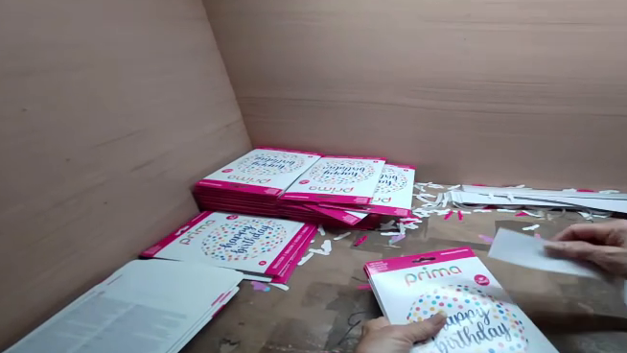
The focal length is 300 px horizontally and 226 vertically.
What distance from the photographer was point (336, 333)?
299mm

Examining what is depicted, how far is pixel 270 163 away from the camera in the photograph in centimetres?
58.1

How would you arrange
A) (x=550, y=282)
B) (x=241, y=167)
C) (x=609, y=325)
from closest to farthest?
1. (x=609, y=325)
2. (x=550, y=282)
3. (x=241, y=167)

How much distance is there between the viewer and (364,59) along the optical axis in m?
0.496

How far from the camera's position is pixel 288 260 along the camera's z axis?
41.0cm

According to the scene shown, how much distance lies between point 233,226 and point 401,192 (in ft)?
0.898

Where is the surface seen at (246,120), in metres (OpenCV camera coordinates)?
(-0.123, -0.143, 0.674)

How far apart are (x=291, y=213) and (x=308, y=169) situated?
0.384 feet

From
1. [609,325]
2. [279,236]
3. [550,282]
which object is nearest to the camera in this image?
[609,325]

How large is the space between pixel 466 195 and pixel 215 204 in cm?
43.1

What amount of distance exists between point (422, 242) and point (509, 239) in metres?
0.168

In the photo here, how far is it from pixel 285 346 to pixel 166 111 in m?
0.406

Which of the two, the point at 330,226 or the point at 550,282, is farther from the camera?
the point at 330,226

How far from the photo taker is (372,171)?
0.537 m

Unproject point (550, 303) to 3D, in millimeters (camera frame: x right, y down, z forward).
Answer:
(276, 197, 282)

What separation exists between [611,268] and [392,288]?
20.1 centimetres

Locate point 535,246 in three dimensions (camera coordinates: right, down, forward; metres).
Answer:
(0.218, 0.090, 0.251)

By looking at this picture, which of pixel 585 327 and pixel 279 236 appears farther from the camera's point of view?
pixel 279 236

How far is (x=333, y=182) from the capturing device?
50.9 cm

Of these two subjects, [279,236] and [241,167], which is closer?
[279,236]

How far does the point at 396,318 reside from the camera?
0.258 meters

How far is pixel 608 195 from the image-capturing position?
1.531 ft

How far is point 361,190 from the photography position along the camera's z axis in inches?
18.61
